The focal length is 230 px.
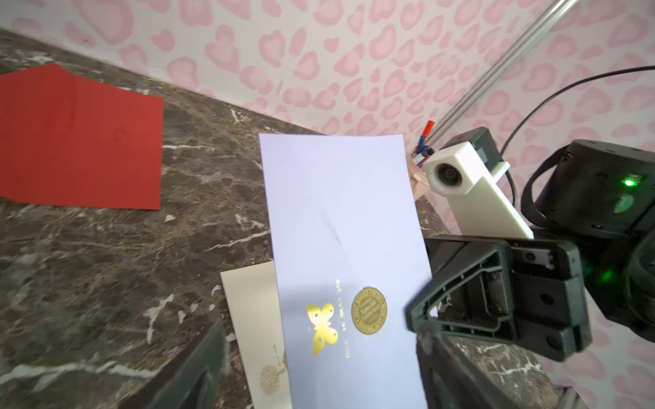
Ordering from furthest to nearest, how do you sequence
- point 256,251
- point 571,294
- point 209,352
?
point 256,251 → point 571,294 → point 209,352

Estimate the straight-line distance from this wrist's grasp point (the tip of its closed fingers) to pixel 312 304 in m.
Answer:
0.04

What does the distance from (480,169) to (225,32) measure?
0.47 m

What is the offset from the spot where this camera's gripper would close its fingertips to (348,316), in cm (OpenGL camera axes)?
(1.7, -1.2, -4.1)

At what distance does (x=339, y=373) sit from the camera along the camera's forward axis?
0.423 ft

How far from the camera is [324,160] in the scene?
0.15 meters

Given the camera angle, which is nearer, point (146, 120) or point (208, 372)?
point (208, 372)

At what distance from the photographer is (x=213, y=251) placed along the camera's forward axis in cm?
28.3

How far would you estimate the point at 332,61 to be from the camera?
530 millimetres

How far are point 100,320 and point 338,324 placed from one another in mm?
212

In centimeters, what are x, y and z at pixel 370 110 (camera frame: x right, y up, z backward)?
(14.8, 25.7, -67.4)

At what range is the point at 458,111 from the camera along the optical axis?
0.78 meters

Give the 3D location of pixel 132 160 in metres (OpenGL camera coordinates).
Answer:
(-0.240, 0.053, -0.293)

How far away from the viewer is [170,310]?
0.23m

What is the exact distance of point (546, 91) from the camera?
0.62 metres

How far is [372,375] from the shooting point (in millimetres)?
136

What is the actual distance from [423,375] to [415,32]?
2.182 feet

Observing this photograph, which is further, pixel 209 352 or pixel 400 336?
pixel 400 336

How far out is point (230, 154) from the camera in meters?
0.40

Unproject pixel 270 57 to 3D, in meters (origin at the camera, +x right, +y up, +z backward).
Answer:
(-0.104, 0.287, -0.477)

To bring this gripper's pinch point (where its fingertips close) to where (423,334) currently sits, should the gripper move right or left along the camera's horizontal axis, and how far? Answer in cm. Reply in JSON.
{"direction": "right", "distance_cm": 4.1}

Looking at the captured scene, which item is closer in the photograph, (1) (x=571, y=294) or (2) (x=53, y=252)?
(1) (x=571, y=294)

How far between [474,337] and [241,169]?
1.186 feet

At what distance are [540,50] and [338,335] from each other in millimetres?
907

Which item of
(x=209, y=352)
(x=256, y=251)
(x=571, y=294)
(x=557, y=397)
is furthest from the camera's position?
(x=557, y=397)

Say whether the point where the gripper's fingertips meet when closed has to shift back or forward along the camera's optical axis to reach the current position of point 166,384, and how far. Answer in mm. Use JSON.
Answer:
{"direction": "back", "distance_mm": 33}

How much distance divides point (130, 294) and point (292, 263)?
0.633 ft
